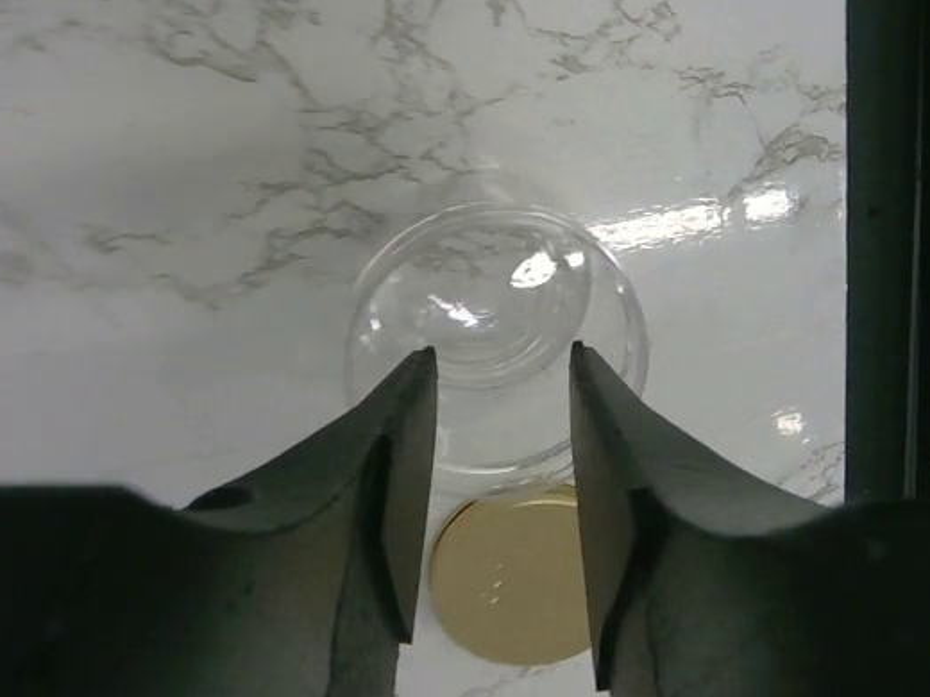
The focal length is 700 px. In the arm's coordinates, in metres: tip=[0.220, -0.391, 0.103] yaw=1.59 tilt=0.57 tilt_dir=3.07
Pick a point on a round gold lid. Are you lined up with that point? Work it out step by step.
Round gold lid: at (508, 596)
Spot straight below the gripper: (488, 243)
Offset right in the image ≈ 0.005 m
Offset up in the image ≈ -0.143 m
Image right, in the arm's axes = (cos(yaw), sin(yaw)) = (cos(1.59), sin(1.59)) = (-0.019, 1.000)
Image up, in the arm's axes = (-sin(yaw), cos(yaw)) = (-1.000, -0.019)
Move = offset right * image right + offset up * image up = 0.005 * (-0.019, 1.000) + (-0.143) * (-1.000, -0.019) = (0.143, 0.008) m
Goal = tip + move = (0.220, -0.391) + (0.143, 0.008) = (0.363, -0.383) m
Distance to move = sqrt(0.143^2 + 0.008^2) = 0.143 m
Lined up (within 0.02 m)? 0.143 >= 0.02, so no
